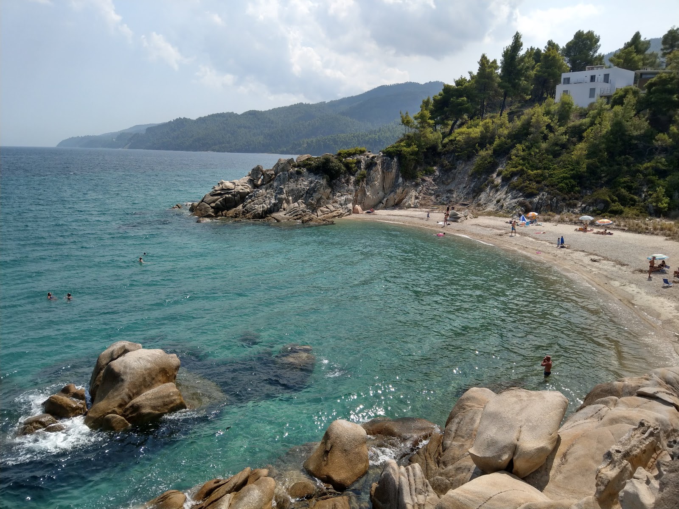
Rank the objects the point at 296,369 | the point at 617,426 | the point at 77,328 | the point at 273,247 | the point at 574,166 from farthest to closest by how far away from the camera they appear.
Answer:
the point at 574,166 > the point at 273,247 > the point at 77,328 > the point at 296,369 > the point at 617,426

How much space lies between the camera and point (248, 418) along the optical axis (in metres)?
16.8

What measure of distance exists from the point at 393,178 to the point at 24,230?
52263mm

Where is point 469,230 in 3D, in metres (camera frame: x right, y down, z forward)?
(16.85, -3.15, 52.25)

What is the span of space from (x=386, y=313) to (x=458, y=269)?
41.3ft

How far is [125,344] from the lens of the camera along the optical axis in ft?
61.0

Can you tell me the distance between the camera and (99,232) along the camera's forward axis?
161 feet

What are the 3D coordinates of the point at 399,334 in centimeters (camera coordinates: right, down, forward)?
(358, 478, 2431)

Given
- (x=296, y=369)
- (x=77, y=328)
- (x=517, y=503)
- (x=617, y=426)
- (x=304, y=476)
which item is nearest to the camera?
(x=517, y=503)

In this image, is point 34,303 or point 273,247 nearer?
point 34,303

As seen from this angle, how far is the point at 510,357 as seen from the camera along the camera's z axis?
21703 millimetres

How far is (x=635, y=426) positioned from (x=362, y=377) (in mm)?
11801

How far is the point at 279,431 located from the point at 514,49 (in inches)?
3296

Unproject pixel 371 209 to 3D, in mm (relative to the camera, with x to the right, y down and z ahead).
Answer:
(5325, -7344, 66375)

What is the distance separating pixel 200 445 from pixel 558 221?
166 ft

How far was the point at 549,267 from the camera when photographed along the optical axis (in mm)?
37125

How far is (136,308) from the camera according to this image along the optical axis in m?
27.4

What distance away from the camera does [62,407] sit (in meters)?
16.5

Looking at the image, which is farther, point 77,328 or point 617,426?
point 77,328

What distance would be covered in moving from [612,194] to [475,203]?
1816 cm

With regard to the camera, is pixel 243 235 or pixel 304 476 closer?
pixel 304 476

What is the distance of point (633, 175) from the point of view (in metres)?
52.7

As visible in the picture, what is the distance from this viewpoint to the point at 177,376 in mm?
19703
